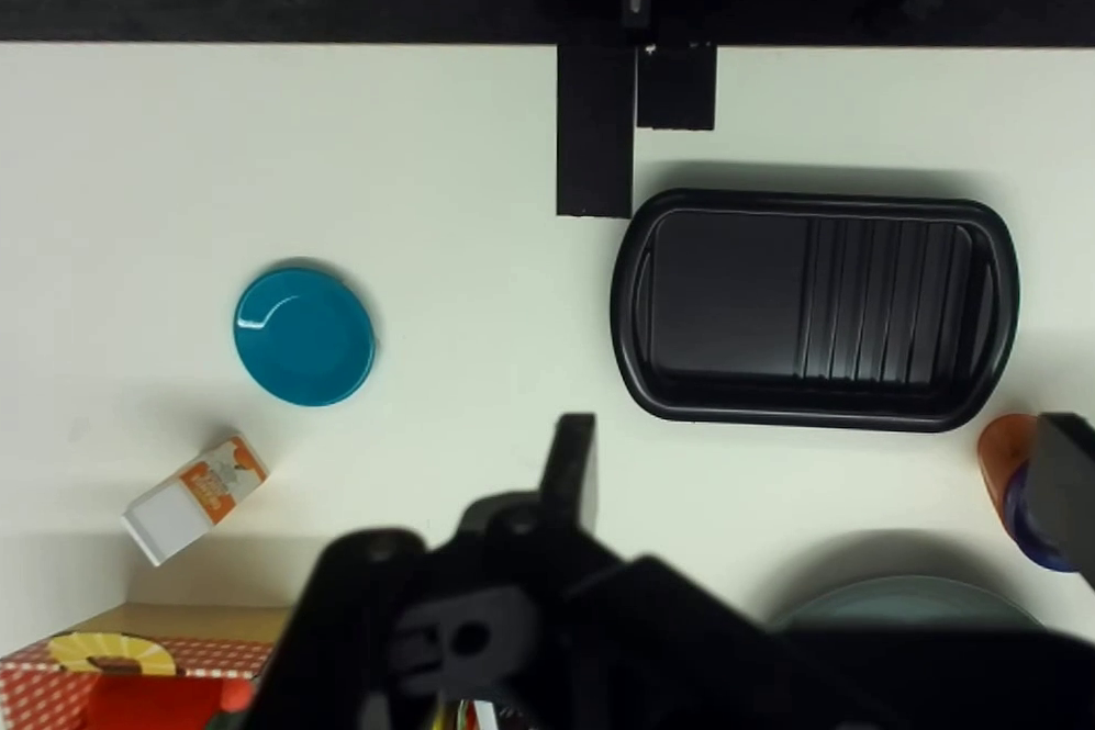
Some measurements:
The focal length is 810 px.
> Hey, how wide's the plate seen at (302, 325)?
It's about 3.9 inches across.
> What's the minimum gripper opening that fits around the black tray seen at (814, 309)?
Around 5.9 inches across.
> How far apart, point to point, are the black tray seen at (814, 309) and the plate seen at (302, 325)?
Straight line: 13.9 inches.
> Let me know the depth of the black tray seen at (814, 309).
The depth is 21.2 inches.
